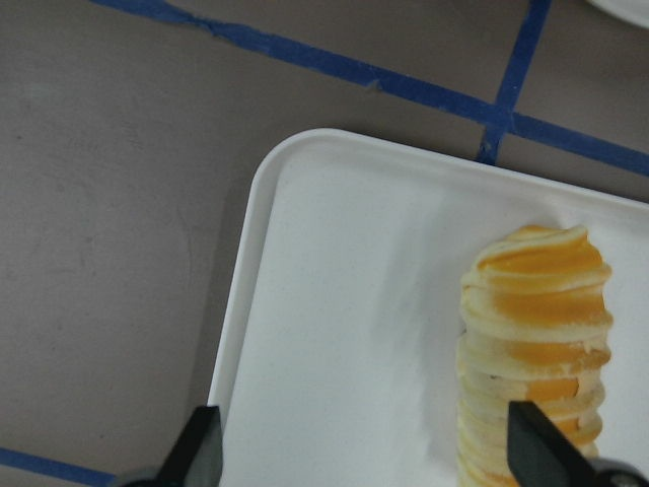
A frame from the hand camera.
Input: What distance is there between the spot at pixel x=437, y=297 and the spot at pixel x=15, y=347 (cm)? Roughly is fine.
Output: Roughly 21 cm.
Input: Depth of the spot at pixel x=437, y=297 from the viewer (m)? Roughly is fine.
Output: 0.24 m or so.
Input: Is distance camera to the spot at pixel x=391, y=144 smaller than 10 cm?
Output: No
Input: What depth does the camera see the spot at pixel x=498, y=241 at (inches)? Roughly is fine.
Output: It's roughly 9 in from the lens.
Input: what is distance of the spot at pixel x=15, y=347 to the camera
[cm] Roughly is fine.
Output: That's 24 cm.
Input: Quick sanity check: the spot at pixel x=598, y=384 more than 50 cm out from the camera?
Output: No
